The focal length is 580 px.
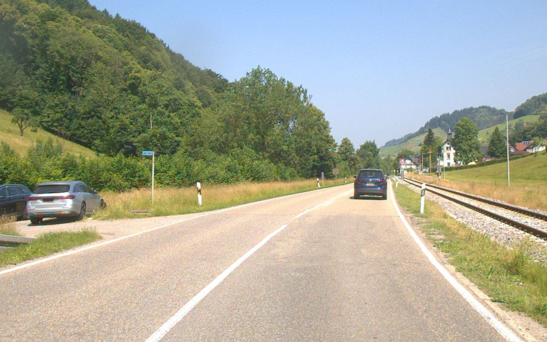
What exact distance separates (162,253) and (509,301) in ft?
21.8

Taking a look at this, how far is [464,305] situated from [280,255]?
4.68m

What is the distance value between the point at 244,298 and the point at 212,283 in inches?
44.0

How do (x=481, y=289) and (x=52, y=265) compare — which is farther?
(x=52, y=265)

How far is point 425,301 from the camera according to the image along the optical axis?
23.3ft

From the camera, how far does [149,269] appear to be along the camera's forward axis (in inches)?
367

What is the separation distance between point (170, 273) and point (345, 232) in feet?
22.7

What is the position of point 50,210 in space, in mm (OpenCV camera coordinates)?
(-7966, 1351, 20835)

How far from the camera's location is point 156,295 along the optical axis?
7.36 meters

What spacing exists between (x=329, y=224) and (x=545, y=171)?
2508 inches

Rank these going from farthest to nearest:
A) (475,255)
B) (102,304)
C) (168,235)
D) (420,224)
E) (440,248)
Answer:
(420,224) > (168,235) > (440,248) > (475,255) > (102,304)

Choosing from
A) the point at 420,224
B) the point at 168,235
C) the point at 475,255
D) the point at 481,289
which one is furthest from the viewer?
the point at 420,224

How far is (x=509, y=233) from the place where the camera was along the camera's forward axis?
50.4 feet

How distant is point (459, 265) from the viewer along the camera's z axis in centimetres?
973

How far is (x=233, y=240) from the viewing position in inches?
537

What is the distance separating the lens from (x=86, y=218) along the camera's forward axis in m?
21.9

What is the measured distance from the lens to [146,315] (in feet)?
21.1

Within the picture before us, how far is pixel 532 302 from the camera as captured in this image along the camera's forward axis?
6.64 metres

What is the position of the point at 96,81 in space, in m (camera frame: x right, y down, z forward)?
(-22.33, -10.75, 73.23)

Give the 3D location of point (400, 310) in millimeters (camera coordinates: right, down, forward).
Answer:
(1448, 1522, 6560)

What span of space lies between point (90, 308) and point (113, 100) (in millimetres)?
69718

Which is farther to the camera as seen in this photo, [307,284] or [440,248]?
[440,248]

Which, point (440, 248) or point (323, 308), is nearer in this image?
point (323, 308)
